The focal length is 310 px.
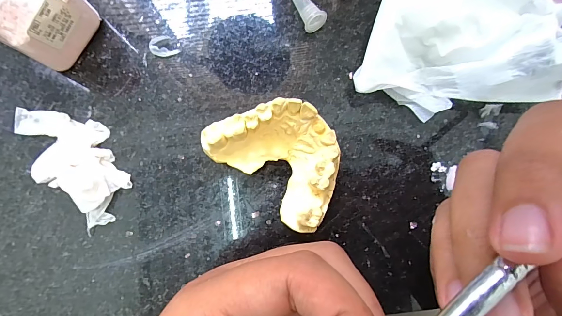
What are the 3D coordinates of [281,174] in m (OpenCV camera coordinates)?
(0.000, 0.009, 0.168)

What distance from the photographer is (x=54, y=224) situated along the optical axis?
0.17m

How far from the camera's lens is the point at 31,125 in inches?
6.64

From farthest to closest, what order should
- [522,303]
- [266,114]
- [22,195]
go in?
[22,195] → [266,114] → [522,303]

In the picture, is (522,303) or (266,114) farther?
(266,114)

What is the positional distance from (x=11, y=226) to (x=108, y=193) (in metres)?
0.06

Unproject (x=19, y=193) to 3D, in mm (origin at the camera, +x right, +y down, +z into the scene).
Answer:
(-142, 19, 166)

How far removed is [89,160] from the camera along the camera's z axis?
160 millimetres

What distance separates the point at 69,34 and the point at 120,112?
0.04 meters

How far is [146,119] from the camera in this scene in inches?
6.74

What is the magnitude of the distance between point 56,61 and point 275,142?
123 mm

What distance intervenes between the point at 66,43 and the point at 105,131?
0.05m

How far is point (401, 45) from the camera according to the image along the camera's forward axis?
160mm

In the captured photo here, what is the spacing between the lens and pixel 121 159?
0.555 ft

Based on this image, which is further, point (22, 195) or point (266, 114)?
point (22, 195)

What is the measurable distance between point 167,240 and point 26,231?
0.08 metres

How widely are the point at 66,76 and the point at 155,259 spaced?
0.376ft

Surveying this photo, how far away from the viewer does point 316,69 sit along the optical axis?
17.5cm

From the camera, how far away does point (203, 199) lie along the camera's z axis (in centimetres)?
16.7

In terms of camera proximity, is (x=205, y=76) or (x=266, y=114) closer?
(x=266, y=114)

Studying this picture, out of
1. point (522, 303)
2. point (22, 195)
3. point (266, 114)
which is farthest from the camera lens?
point (22, 195)

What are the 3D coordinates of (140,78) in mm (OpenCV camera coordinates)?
(-80, -45, 174)

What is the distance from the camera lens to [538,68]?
14.7 cm
